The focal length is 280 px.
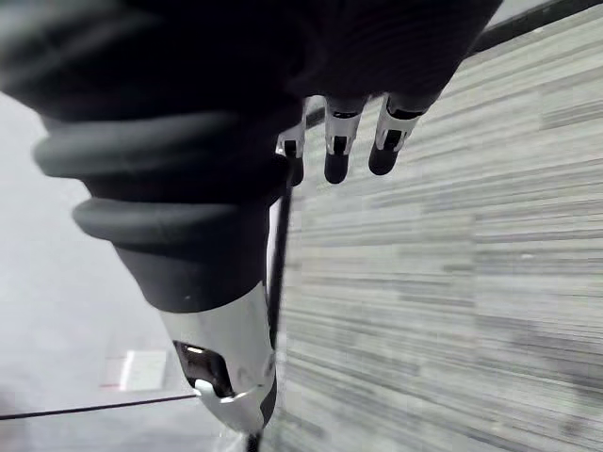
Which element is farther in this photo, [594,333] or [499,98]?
[499,98]

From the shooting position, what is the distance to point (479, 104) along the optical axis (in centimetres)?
65.2

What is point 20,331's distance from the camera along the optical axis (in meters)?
0.500

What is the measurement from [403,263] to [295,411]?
0.537m

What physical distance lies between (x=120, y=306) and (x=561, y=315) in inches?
33.08

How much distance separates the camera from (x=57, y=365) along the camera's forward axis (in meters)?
0.530

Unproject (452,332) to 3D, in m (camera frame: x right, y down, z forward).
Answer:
(0.329, 0.201, 0.589)

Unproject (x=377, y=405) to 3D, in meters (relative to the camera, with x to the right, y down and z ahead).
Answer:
(0.196, 0.398, 0.666)

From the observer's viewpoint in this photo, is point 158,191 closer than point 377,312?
Yes

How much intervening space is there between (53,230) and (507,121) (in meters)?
0.952

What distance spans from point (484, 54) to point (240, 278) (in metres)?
0.878

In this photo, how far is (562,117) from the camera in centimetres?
53.2

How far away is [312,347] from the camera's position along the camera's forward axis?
84.1 centimetres

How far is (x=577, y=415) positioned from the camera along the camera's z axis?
433 millimetres

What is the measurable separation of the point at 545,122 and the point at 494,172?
12.2 cm

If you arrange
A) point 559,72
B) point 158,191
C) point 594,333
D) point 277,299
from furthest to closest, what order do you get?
point 277,299 → point 559,72 → point 594,333 → point 158,191

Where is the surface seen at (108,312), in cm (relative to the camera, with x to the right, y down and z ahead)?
(-39.0, 16.0, 59.6)

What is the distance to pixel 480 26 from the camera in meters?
0.065

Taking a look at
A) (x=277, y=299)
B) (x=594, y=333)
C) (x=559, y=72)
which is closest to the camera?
(x=594, y=333)

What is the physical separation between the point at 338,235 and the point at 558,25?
0.667 metres

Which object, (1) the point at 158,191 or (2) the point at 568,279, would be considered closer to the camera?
(1) the point at 158,191

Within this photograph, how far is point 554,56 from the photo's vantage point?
560 millimetres

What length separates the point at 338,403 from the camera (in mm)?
739
